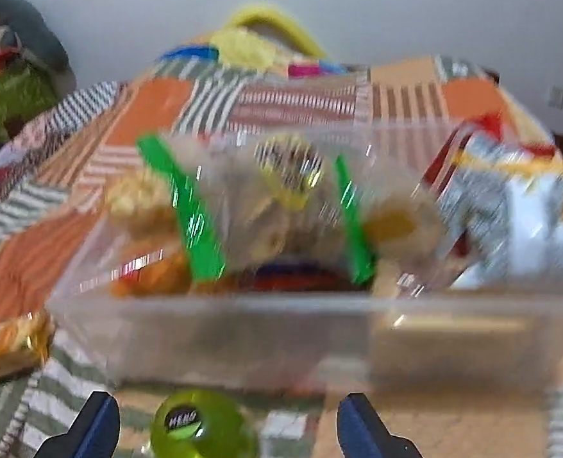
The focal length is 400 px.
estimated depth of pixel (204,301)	15 centimetres
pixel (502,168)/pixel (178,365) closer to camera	Pixel (502,168)
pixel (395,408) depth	17 centimetres
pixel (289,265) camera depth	19 centimetres
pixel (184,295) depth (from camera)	18 centimetres
